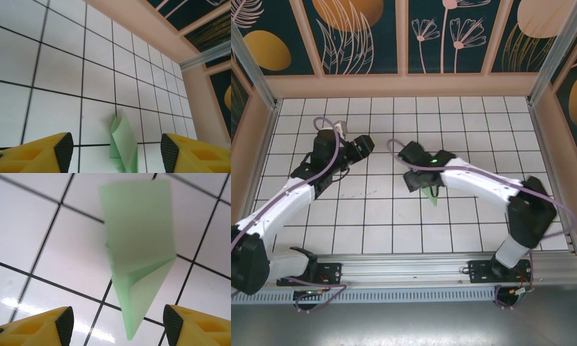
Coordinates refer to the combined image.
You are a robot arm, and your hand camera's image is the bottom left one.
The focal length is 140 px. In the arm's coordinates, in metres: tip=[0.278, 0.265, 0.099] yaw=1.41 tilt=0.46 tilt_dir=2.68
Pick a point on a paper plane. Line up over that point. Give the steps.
Paper plane: at (140, 245)
Spot straight below the gripper: (107, 285)
Offset right in the image: about 0.047 m
Offset up in the image: about 0.052 m
Image right, in the arm's axes = (cos(yaw), sin(yaw)) = (cos(1.41), sin(1.41)) = (0.160, 0.987)
Image up, in the arm's axes = (-sin(yaw), cos(yaw)) = (-0.987, 0.160)
Move = offset right * image right + offset up * image up = 0.047 * (0.160, 0.987) + 0.052 * (-0.987, 0.160) = (-0.044, 0.055) m
Target = tip + move = (0.278, 0.265) + (-0.044, 0.055) = (0.234, 0.320) m
Distance to move = sqrt((-0.044)^2 + 0.055^2) = 0.070 m
Lined up to begin with (within 0.02 m)? 0.070 >= 0.02, so no
